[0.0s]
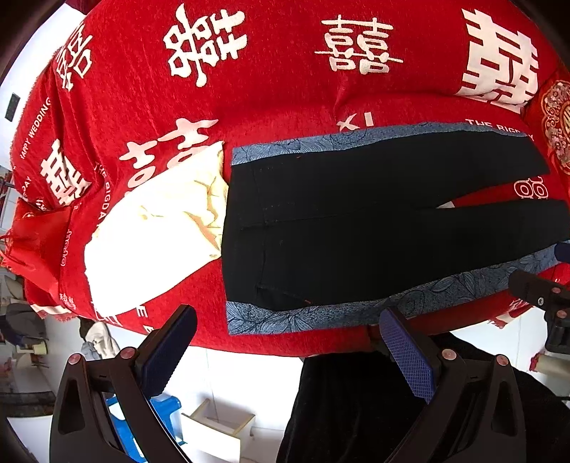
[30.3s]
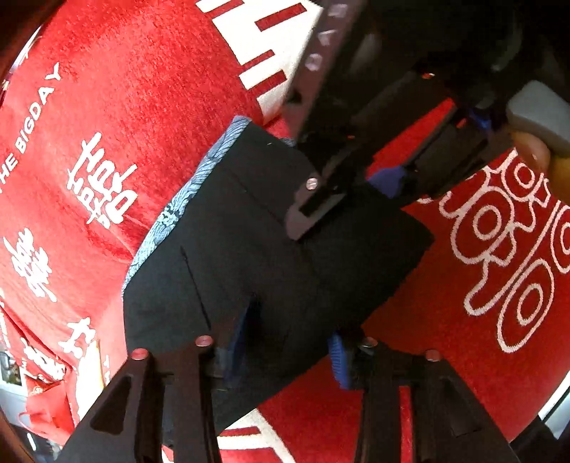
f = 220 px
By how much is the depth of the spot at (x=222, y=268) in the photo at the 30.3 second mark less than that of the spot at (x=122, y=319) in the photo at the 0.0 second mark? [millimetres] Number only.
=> 281
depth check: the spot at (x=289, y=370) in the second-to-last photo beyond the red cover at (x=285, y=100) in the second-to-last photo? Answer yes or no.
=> Yes
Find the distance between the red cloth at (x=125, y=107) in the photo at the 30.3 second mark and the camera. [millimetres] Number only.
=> 223
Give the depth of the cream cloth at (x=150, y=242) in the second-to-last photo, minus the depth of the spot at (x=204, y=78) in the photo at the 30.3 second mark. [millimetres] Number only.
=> 174
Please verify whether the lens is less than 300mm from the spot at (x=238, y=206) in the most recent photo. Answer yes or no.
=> Yes
